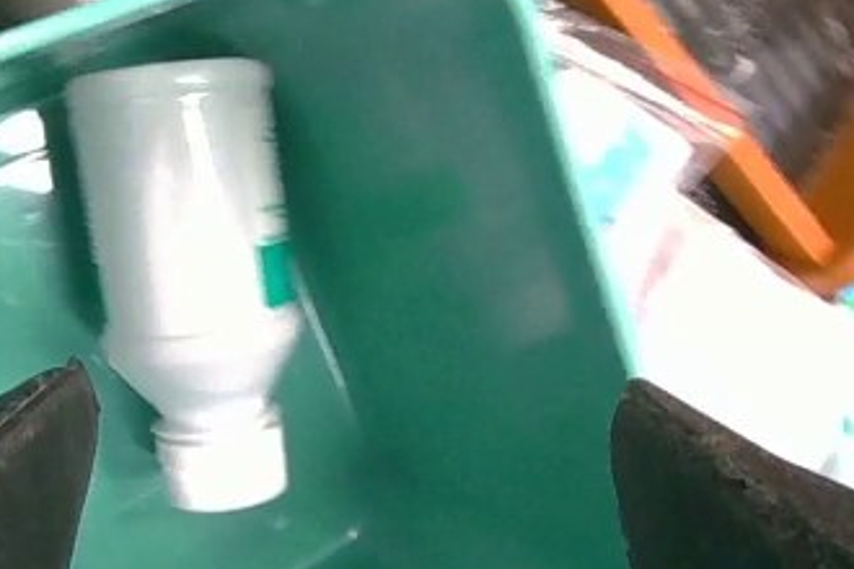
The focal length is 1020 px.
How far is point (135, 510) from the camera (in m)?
0.256
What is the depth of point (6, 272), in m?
0.237
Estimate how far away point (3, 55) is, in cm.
12.0
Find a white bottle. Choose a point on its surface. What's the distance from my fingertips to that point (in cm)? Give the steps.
Where the fingertips would meet: pixel (346, 402), depth ≈ 14.9 cm
White bottle: pixel (174, 138), depth ≈ 20.9 cm
Ahead = object depth − fingertip depth = 20.9 − 14.9 = 6.0 cm
Right of the fingertips ≈ -3.6 cm
Down from the fingertips ≈ -4.7 cm
Total distance = √(ahead² + right² + down²) = √(6.0² + (-3.6)² + (-4.7)²) = 8.4 cm
